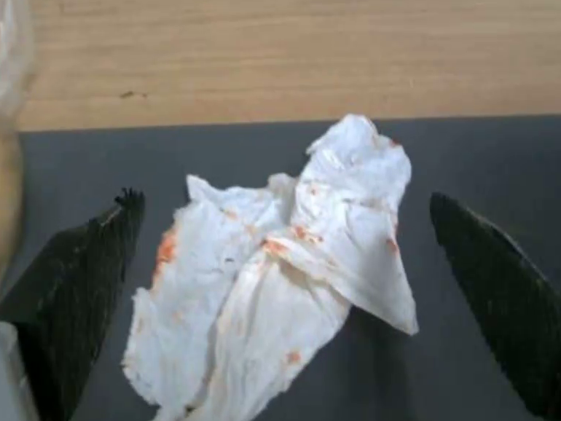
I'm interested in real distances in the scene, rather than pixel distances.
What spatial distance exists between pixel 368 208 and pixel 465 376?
59mm

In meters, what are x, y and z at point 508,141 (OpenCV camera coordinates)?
(0.129, -0.029, 0.204)

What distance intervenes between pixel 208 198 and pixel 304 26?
0.479 ft

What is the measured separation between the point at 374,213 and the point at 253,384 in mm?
72

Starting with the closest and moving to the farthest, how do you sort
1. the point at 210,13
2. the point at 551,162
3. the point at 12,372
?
the point at 12,372, the point at 551,162, the point at 210,13

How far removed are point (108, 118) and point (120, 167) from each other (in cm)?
3.2

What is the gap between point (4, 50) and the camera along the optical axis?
20.8cm

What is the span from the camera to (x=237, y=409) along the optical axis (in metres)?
0.114

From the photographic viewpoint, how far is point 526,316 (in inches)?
3.40

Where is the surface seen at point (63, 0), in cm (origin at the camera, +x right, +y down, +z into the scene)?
(-15.6, -11.4, 24.5)

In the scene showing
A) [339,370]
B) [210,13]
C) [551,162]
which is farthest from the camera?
[210,13]

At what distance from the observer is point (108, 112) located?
7.40 inches

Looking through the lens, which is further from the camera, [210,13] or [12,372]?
[210,13]

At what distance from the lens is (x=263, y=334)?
0.405 feet

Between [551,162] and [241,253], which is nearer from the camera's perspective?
[241,253]

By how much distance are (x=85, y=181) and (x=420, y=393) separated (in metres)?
0.156

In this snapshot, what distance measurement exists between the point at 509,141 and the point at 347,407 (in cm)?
15.6

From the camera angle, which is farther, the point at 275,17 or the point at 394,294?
the point at 275,17

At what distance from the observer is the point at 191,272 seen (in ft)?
0.435

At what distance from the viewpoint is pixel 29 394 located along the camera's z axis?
0.227 ft

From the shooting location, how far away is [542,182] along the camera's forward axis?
0.617 feet

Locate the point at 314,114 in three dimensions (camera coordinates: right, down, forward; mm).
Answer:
(19, -41, 204)

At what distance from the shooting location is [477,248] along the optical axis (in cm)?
10.4
